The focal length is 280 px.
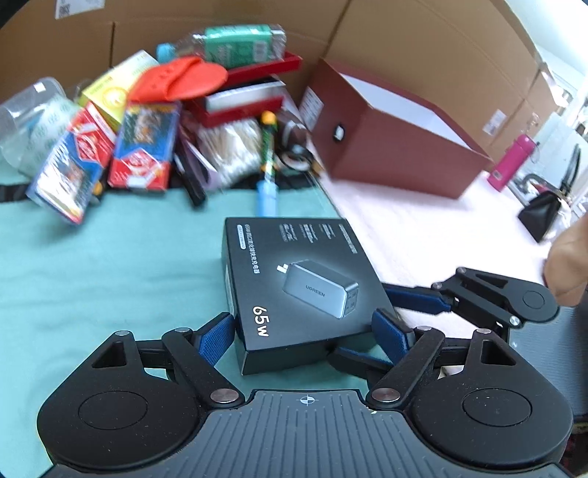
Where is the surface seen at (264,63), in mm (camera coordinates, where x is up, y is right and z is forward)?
(218, -48, 265)

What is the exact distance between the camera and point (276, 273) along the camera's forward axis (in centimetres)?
15.0

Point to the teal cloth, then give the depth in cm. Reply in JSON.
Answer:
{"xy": [110, 265], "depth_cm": 17.5}

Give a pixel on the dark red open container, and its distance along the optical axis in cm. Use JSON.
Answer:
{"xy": [390, 136], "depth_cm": 29.2}

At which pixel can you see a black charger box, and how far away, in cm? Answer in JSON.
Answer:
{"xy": [298, 291], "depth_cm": 14.4}

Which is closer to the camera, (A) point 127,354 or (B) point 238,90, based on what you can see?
(A) point 127,354

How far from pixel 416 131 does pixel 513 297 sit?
22.8cm

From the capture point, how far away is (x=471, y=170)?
385mm

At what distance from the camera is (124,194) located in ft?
0.72

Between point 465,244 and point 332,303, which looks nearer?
point 332,303

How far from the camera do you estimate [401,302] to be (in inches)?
7.34

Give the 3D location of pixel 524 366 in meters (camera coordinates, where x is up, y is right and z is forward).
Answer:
(-0.035, 0.066, 0.058)

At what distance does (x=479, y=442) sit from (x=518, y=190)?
110.3 cm

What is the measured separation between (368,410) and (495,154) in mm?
1028

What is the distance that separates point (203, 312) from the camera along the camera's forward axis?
0.18 meters

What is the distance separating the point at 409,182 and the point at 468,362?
35.3 cm

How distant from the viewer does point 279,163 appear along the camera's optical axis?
0.29 meters

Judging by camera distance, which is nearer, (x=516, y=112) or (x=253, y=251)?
(x=253, y=251)

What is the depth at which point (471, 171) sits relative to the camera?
38.6 cm

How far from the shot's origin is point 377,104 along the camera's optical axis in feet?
1.45
